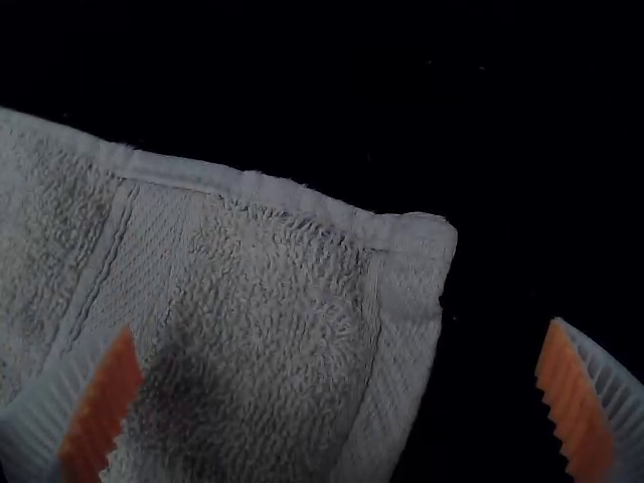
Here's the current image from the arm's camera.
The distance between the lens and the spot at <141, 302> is 12.8 cm.
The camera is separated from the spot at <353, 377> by 11.5 cm.
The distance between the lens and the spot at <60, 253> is 13.4 cm.
